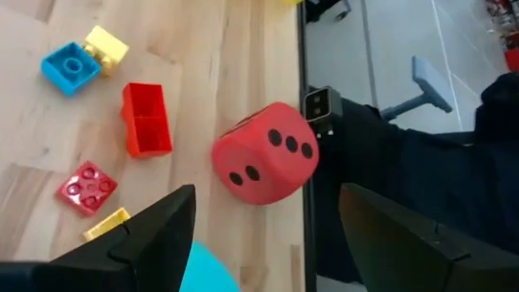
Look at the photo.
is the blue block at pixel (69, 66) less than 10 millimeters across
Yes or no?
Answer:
no
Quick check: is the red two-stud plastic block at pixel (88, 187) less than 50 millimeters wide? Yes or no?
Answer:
yes
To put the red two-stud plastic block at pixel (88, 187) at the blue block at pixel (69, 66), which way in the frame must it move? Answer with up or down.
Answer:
up
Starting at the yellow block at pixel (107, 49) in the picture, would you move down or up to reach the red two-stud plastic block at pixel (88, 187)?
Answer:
down
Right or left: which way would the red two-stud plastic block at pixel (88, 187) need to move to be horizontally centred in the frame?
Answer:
right
